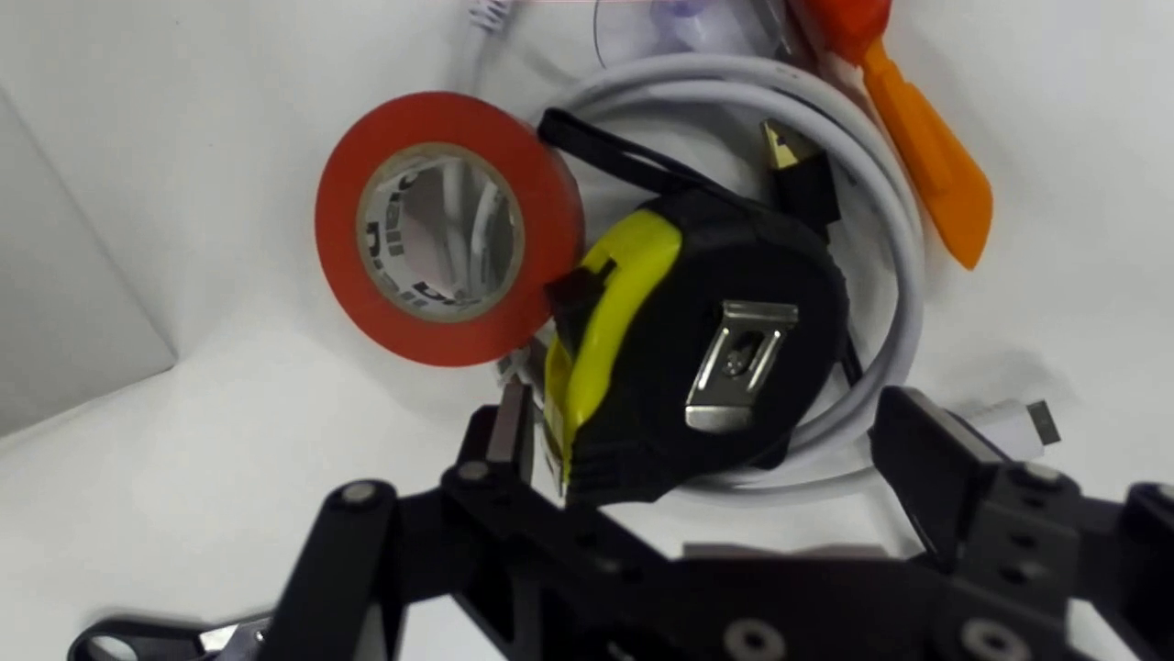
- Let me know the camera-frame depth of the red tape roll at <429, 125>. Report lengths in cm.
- 14.5 centimetres
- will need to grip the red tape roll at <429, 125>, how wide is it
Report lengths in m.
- 0.063 metres
